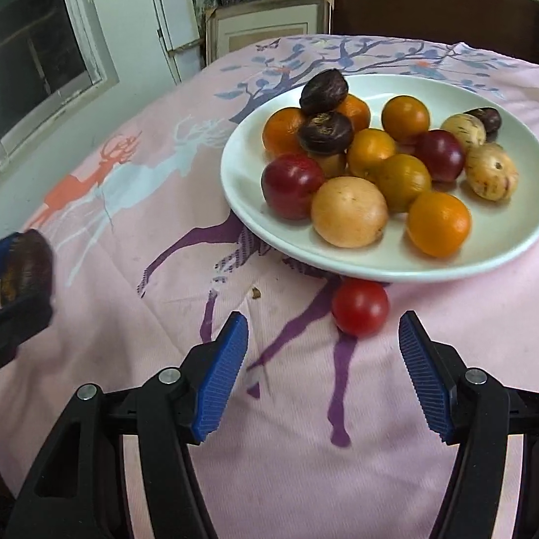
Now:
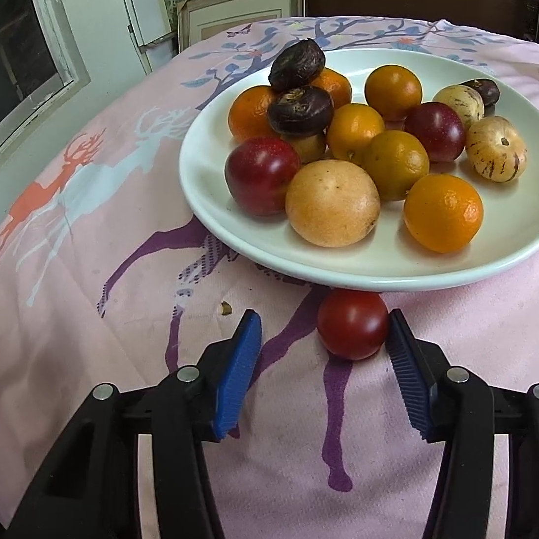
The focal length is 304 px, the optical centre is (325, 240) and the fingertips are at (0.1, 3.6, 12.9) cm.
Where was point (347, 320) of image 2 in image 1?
[355, 304]
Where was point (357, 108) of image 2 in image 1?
[374, 133]
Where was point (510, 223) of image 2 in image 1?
[496, 234]
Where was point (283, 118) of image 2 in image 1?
[311, 139]
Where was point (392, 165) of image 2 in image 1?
[399, 183]
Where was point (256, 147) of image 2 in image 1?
[288, 163]
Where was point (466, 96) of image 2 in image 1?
[468, 124]
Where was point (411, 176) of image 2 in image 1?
[414, 193]
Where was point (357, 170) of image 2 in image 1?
[371, 186]
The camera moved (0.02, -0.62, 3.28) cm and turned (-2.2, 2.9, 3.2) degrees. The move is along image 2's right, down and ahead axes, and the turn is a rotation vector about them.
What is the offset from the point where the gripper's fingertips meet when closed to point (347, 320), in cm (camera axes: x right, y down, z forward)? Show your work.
Same point in image 1: (355, 304)
Lens distortion: small
Corrected for the turn = (355, 304) rotated by (2.2, -2.9, -3.2) degrees = (343, 290)
Disparity in y = 290 − 320 = -30 px
Pixels from centre = 290 − 240 = 50 px
Depth = (focal length × move down − pixels from centre × move ahead) / disparity = (304 × (-0.62) − 50 × 3.28) / (-30) = (-188.48 − 164) / (-30) = -352.48 / (-30) = 11.7 cm
Right of the camera = (x − centre x) × depth / focal length = (347 − 325) × 11.7 / 304 = 0.8 cm
Down from the camera = (y − centre y) × depth / focal length = (320 − 240) × 11.7 / 304 = 3.1 cm
Offset = (right, down, depth) − fingertips = (0.8, 3.1, 11.7) − (0.1, 3.6, 12.9) = (0.7, -0.5, -1.2) cm
Between the fingers? yes
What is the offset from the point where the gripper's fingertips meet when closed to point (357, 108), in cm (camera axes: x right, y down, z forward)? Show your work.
Same point in image 1: (374, 133)
Lens distortion: too large to triangulate
Depth ≈ 16.6 cm
Right of the camera ≈ 1.9 cm
Down from the camera ≈ -7.8 cm
Offset = (right, down, depth) − fingertips = (1.9, -7.8, 16.6) − (0.1, 3.6, 12.9) = (1.8, -11.4, 3.7) cm
Between the fingers? no
